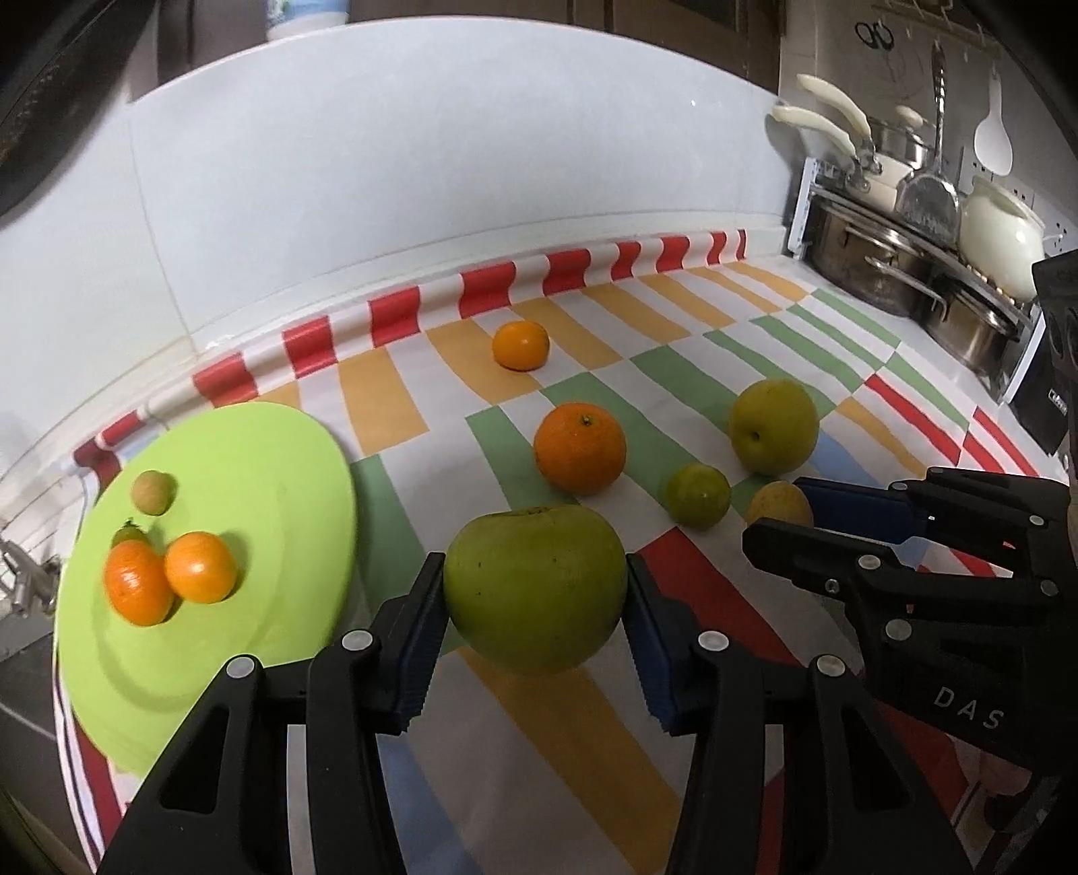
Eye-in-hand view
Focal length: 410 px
Question: Which has more distance from the camera: the green pear seen at column 533, row 581 or the green plate seen at column 263, row 478?
Answer: the green plate

Question: Jaw opening for the green pear seen at column 533, row 581, in meters?
Answer: 0.046m

Question: Checking: how far is the small orange seen at column 578, row 445 from my camera right now, in meters?
Answer: 0.171m

Question: What's the small orange seen at column 578, row 445's width, in meters?
Answer: 0.041m

